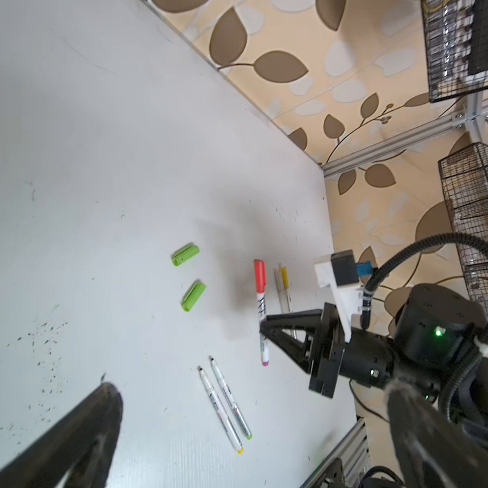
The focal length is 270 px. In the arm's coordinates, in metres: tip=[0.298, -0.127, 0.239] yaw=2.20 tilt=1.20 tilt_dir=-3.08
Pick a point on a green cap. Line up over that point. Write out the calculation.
Green cap: at (197, 288)
Spot straight below the gripper: (29, 387)
Gap right in the picture ~ 0.150 m
Gap up in the picture ~ 0.105 m
Picture right, in the arm's axes = (cos(yaw), sin(yaw)) = (cos(2.20), sin(2.20)) = (-0.589, 0.808)
Picture up, in the arm's axes = (-sin(yaw), cos(yaw)) = (-0.808, -0.589)
Move = gap right * picture right + gap up * picture up = 0.150 * (-0.589, 0.808) + 0.105 * (-0.808, -0.589) = (-0.173, 0.059) m
Target = tip + move = (0.298, -0.127) + (-0.173, 0.059) = (0.125, -0.068) m
Length of the move = sqrt((-0.173)**2 + 0.059**2) = 0.183 m
Lined up before moving (within 0.02 m)? 0.183 >= 0.02, so no
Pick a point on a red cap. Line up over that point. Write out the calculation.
Red cap: at (260, 268)
Spot straight below the gripper: (29, 387)
Gap right in the picture ~ 0.219 m
Gap up in the picture ~ 0.141 m
Picture right, in the arm's axes = (cos(yaw), sin(yaw)) = (cos(2.20), sin(2.20)) = (-0.589, 0.808)
Picture up, in the arm's axes = (-sin(yaw), cos(yaw)) = (-0.808, -0.589)
Move = gap right * picture right + gap up * picture up = 0.219 * (-0.589, 0.808) + 0.141 * (-0.808, -0.589) = (-0.243, 0.094) m
Target = tip + move = (0.298, -0.127) + (-0.243, 0.094) = (0.055, -0.033) m
Length of the move = sqrt((-0.243)**2 + 0.094**2) = 0.261 m
Lined up before moving (within 0.02 m)? 0.261 >= 0.02, so no
